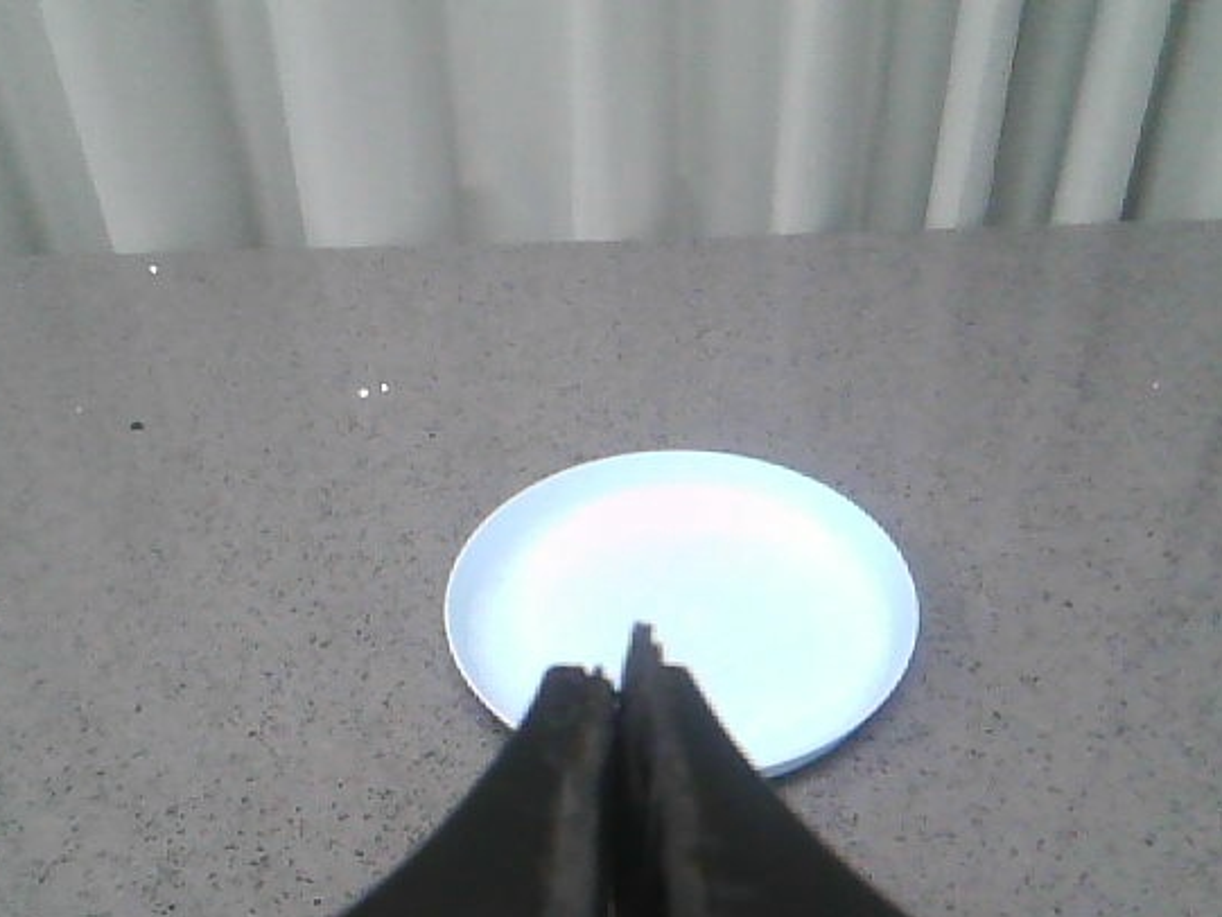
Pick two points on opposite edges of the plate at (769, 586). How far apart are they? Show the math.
Actual size ~ 18.3 cm
Edge pixels: (457, 559), (914, 645)
Apparent size = sqrt((914 - 457)**2 + (645 - 559)**2) = 465 px
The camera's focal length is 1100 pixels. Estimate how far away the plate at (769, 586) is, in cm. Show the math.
Depth = focal length * actual size / apparent size = 1100 * 18.3 / 465 = 43.3 cm
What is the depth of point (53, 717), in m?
0.419
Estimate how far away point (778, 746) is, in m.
0.394
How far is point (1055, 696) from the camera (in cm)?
41.0
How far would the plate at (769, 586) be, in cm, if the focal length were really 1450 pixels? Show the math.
Depth = focal length * actual size / apparent size = 1450 * 18.3 / 465 = 57.1 cm
